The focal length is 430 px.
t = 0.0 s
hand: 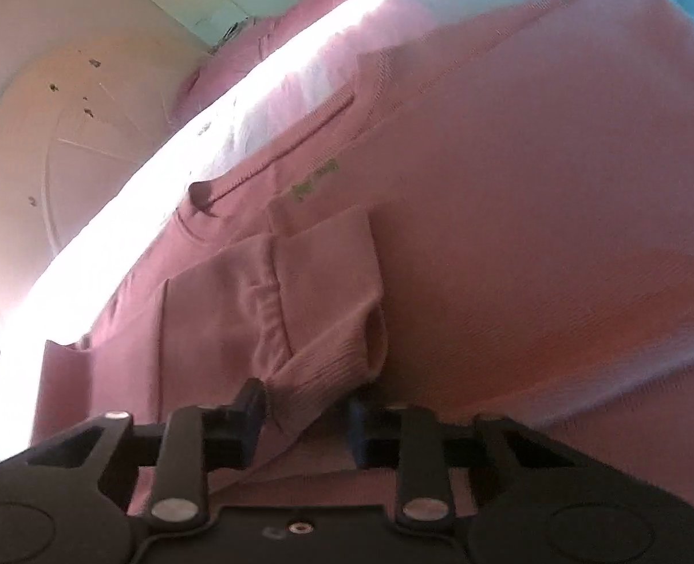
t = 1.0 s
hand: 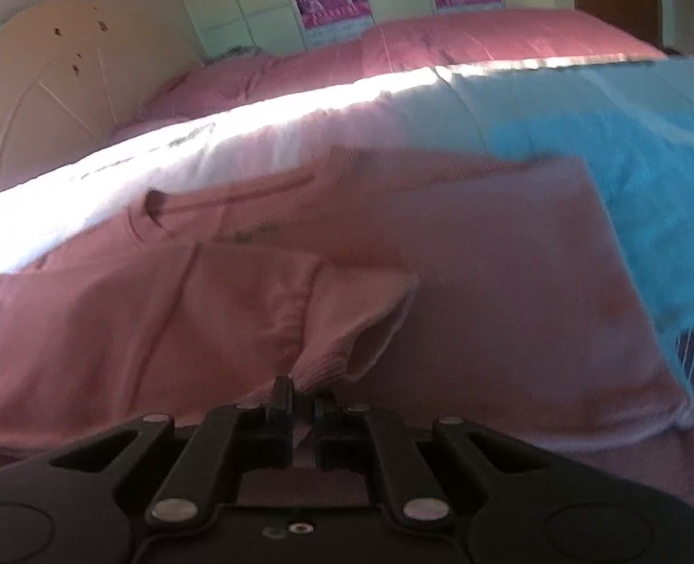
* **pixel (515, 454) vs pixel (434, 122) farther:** pixel (434, 122)
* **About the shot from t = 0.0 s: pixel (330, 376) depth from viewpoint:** 137 millimeters
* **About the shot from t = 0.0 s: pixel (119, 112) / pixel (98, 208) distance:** 483 millimeters
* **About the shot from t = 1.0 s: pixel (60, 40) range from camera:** 1048 millimeters
